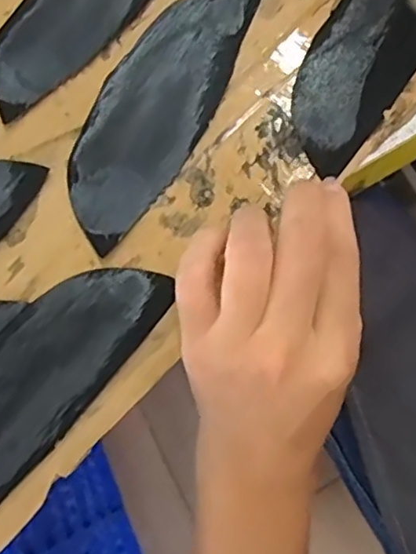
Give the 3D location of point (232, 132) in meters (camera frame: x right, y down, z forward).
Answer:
(0.011, -0.064, 0.268)

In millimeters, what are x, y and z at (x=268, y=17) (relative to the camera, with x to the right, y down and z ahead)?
(28, -121, 274)

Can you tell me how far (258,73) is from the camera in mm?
270

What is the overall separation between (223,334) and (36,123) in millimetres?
132

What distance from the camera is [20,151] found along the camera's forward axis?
27.7 cm

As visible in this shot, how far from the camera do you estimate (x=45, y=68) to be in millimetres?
283

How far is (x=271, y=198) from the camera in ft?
0.861

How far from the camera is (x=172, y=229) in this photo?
10.44 inches

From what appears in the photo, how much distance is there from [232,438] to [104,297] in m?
0.076

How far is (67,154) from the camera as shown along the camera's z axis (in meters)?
0.275

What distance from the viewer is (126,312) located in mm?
260

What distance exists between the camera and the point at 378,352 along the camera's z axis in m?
0.382

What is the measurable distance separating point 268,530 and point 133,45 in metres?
0.217

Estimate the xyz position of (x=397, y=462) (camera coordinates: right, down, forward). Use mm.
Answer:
(109, 105, 366)

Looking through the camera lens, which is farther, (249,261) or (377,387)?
(377,387)

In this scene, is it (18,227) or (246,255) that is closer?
(246,255)

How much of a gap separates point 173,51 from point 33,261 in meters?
0.112

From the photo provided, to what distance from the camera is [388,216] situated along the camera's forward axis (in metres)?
0.435

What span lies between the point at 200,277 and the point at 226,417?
5.9 centimetres

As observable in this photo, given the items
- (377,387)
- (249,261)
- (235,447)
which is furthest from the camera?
(377,387)

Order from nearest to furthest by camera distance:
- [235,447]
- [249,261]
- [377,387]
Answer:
[249,261], [235,447], [377,387]

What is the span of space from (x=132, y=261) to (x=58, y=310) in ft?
0.116

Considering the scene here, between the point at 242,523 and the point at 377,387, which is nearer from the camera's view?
the point at 242,523
